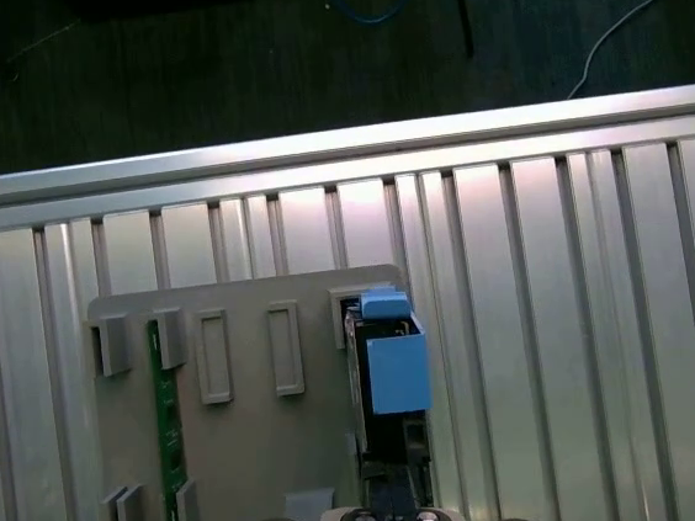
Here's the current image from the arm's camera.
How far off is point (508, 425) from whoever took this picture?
0.320 m
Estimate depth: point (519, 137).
0.336 m
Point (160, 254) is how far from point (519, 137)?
0.257 m
